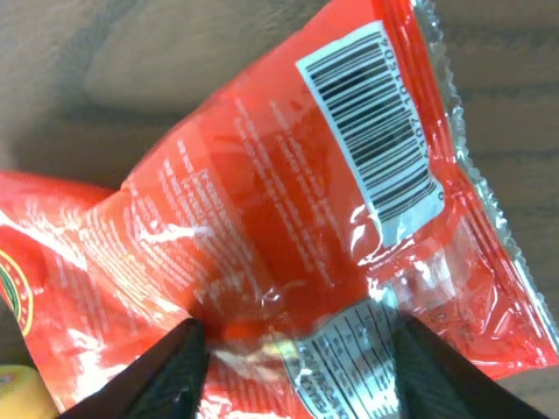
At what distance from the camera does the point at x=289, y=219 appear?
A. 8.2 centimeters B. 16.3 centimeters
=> A
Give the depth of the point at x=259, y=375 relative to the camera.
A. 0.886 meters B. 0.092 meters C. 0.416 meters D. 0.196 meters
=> B
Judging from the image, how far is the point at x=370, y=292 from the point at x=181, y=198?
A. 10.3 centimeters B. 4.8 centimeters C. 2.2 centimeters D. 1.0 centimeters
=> B
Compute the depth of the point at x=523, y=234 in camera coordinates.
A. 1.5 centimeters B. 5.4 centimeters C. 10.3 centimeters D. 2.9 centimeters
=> C
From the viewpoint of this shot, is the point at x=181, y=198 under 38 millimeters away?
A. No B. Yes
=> A
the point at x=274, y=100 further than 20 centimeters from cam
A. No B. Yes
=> A
